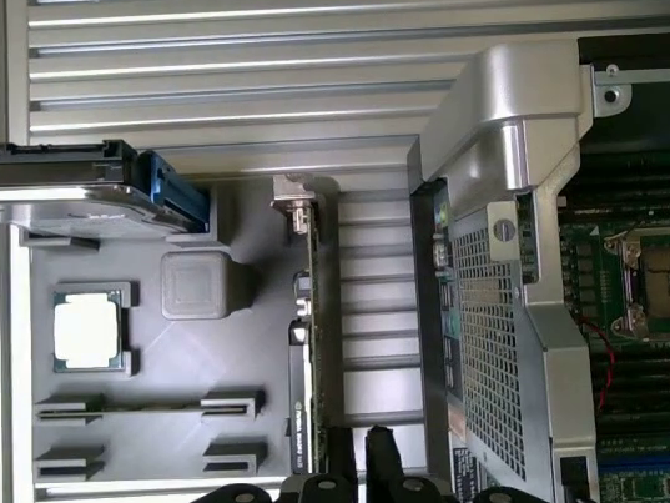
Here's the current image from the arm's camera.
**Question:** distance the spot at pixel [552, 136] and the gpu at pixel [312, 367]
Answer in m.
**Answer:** 0.16 meters

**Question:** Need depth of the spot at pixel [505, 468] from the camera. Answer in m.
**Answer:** 0.23 meters

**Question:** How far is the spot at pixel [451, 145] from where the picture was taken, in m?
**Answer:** 0.24 meters

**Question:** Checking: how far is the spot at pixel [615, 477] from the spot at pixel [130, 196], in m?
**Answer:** 0.35 meters

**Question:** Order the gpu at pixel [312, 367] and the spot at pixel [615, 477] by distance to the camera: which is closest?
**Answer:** the gpu at pixel [312, 367]

